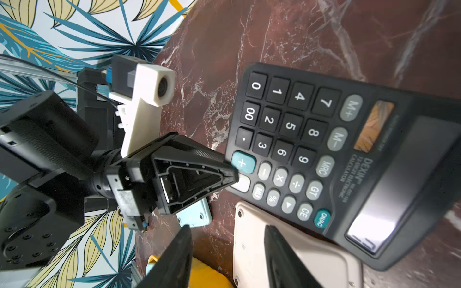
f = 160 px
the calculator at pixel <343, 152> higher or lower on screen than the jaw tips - Higher
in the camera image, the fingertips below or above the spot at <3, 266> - Above
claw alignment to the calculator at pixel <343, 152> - Right: 3.3 inches and up: 1.1 inches
